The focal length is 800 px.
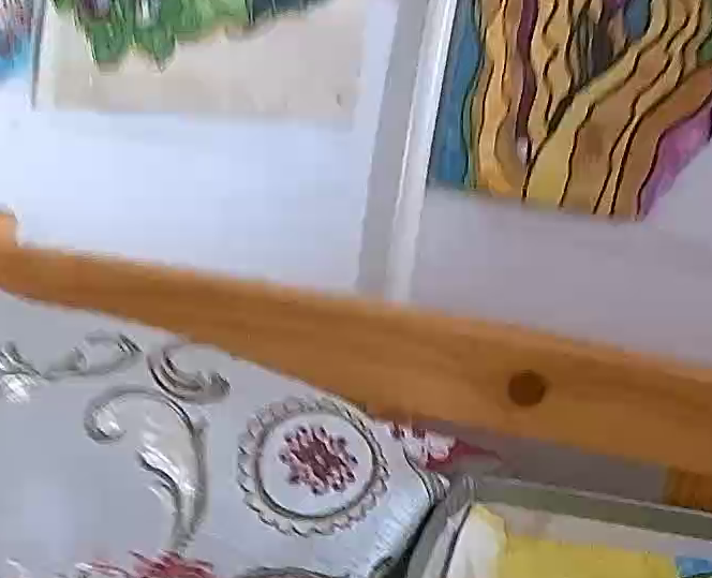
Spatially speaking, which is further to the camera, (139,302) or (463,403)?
(139,302)

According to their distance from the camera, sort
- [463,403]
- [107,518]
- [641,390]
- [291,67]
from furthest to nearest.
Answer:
[291,67] → [463,403] → [641,390] → [107,518]

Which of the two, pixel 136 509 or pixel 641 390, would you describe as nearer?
pixel 136 509

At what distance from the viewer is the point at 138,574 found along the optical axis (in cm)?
28.4

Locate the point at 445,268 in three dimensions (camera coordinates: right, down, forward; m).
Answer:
(0.054, -0.012, 0.479)

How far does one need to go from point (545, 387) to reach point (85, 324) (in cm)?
23.5

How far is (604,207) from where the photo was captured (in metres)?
0.444

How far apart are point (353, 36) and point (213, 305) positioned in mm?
184

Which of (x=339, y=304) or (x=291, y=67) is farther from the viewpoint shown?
(x=291, y=67)

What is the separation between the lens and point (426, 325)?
42.1 cm

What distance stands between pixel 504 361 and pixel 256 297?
143 millimetres

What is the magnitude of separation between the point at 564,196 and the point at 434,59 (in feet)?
0.372

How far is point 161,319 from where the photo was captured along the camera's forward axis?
0.469 metres

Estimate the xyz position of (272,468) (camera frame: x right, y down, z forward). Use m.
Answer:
(-0.037, 0.075, 0.334)

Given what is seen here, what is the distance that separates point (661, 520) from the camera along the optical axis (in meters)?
0.381

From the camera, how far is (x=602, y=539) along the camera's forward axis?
0.387 meters

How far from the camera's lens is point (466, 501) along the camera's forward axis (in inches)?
15.74

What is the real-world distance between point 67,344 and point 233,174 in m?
0.204

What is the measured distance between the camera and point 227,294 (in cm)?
45.4

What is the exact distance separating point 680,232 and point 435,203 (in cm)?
14.6

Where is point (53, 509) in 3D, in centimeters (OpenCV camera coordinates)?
(-12.3, 8.2, 29.2)

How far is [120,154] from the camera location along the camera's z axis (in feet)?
1.802

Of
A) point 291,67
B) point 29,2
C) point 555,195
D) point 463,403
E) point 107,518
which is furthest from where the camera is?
point 29,2
